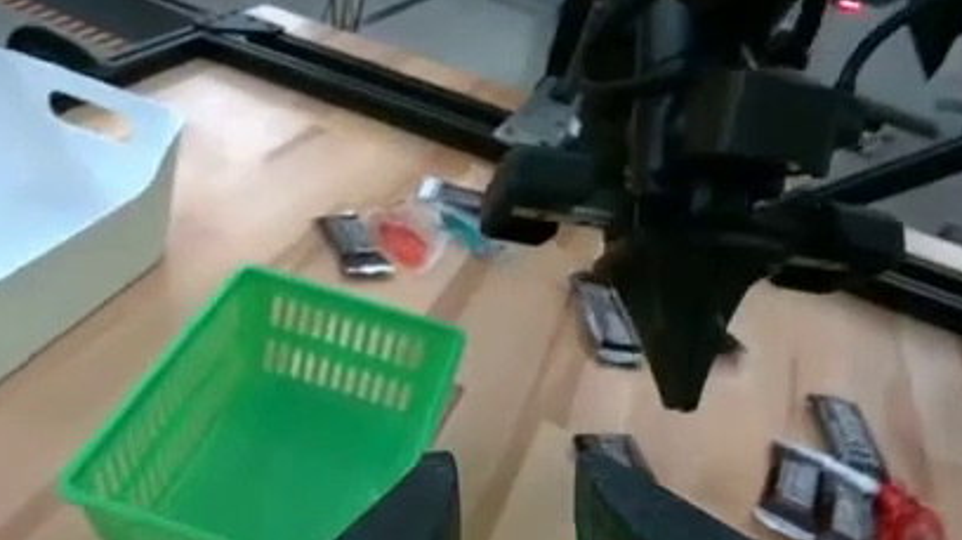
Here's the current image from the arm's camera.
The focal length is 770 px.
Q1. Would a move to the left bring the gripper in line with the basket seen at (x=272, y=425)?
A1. Yes.

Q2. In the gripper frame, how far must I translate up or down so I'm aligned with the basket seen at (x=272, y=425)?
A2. Down 4.0 in.

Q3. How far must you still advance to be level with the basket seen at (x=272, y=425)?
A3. Roughly 9.1 in.

